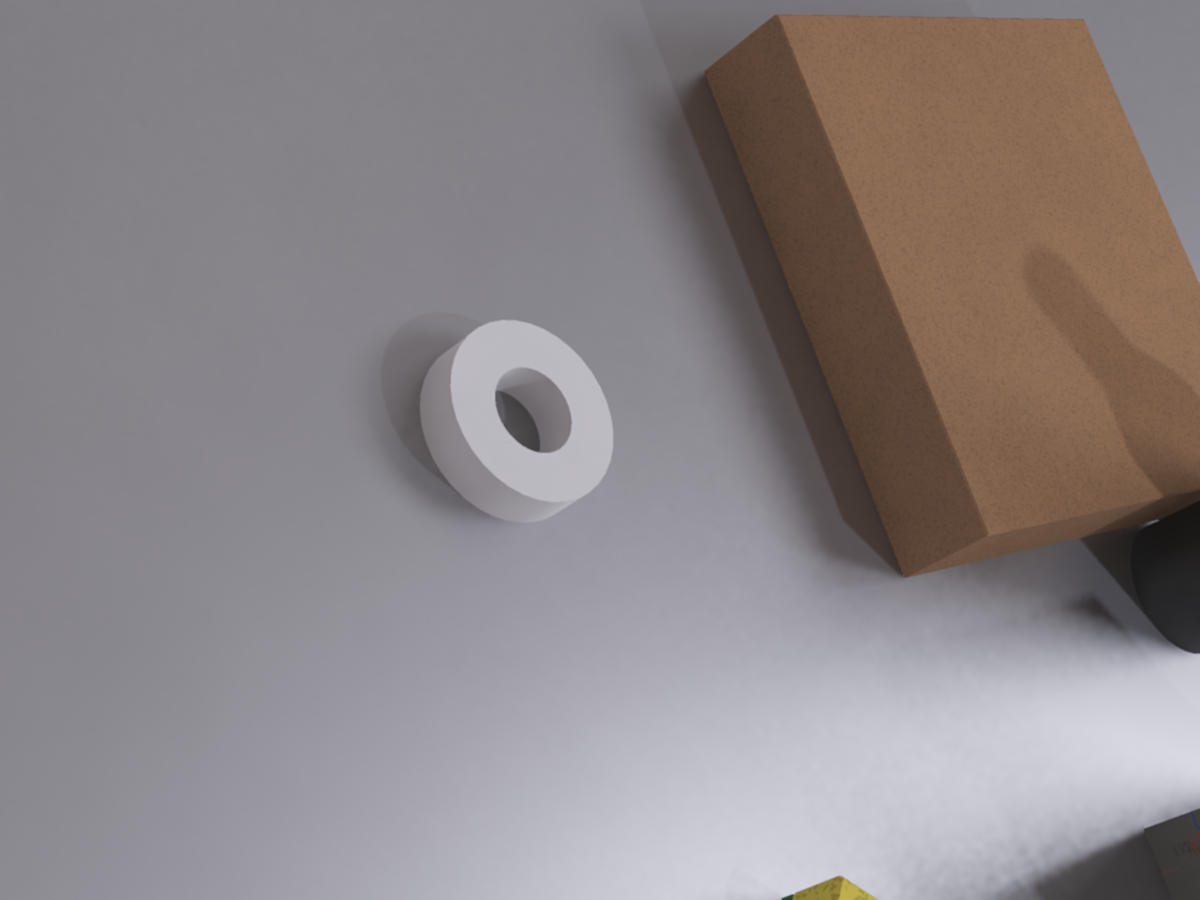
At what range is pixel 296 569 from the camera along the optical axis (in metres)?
0.75

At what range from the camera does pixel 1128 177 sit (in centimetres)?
104.8

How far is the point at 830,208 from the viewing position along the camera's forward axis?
3.056ft

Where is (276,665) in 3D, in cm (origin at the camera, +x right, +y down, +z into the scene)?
(-9.9, 6.6, 73.5)

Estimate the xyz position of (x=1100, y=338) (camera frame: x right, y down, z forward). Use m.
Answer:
(0.206, -0.046, 0.987)

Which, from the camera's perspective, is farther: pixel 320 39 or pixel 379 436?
pixel 320 39

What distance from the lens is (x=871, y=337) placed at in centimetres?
92.4

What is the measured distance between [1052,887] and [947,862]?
55 millimetres

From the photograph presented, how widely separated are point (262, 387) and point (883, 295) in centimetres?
26.3

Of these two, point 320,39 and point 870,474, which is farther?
point 870,474

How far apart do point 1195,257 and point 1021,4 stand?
5.76 inches

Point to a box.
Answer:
[975,273]

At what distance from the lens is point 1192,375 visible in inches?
40.04

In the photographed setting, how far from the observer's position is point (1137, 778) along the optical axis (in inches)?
37.94

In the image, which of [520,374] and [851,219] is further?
[851,219]

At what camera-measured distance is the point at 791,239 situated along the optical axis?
948mm

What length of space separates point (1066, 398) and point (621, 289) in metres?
0.19

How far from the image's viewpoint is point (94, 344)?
29.18 inches
